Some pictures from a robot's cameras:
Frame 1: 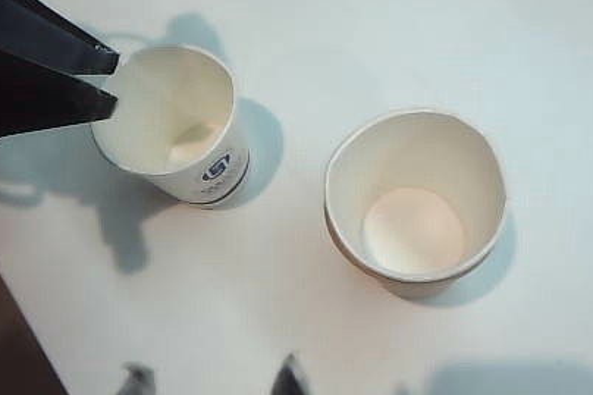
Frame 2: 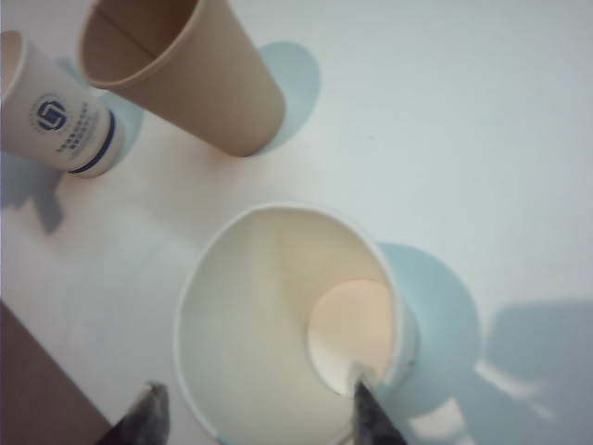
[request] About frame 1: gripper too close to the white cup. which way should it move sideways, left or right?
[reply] Right
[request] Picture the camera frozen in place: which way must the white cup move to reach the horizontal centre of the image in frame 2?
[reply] Right
